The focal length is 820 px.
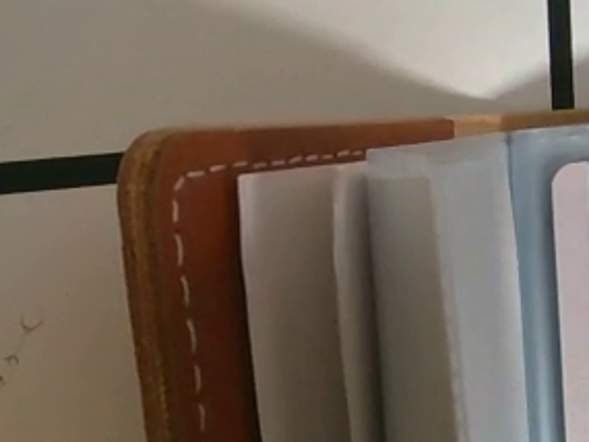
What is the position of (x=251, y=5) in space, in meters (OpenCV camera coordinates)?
(-0.006, -0.028, 0.109)

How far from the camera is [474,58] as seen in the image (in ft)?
0.39

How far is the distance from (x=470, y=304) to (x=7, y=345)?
61mm

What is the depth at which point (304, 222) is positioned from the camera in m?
0.06

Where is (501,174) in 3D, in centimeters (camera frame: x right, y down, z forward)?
(2.9, -0.6, 11.5)

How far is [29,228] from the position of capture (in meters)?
0.10

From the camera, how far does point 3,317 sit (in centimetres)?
10.3

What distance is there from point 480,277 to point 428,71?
30 millimetres

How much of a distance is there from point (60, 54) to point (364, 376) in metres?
0.06

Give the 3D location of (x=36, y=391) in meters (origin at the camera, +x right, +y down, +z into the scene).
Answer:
(-0.033, 0.022, 0.105)

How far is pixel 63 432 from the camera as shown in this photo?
0.11 m

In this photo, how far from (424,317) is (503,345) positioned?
0.191 ft

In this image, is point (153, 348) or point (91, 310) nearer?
point (153, 348)

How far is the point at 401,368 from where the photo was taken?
0.206 ft

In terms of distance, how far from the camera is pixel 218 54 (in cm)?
10.8

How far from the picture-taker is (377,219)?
0.203 ft

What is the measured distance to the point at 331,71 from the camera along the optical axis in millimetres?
113

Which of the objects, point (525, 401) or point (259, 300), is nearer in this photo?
point (259, 300)

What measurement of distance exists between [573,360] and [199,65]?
0.07 metres

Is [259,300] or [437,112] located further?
[437,112]
